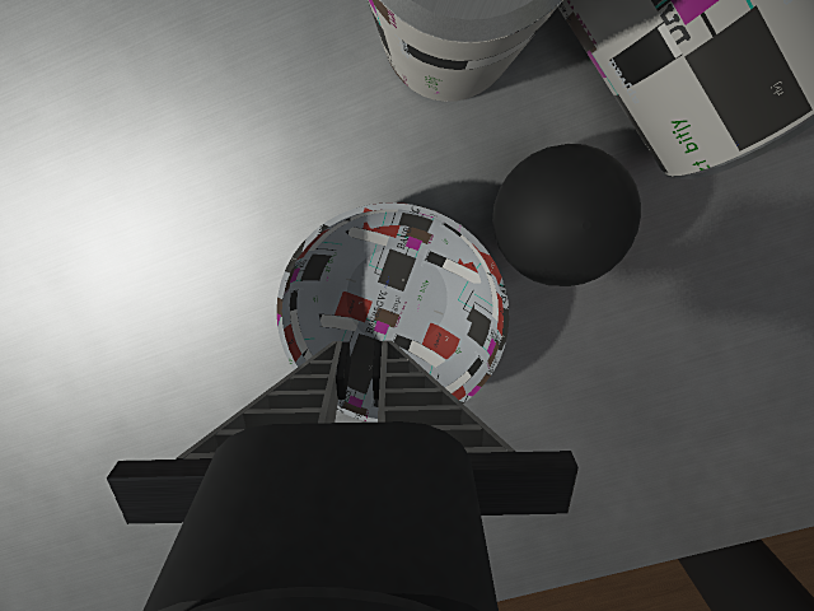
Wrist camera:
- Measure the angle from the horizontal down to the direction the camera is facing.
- 73°
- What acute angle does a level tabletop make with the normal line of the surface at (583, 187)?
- 64°
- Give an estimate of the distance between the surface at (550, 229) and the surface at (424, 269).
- 8 cm
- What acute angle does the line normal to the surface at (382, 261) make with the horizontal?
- 90°
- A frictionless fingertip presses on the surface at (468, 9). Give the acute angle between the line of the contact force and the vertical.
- 0°
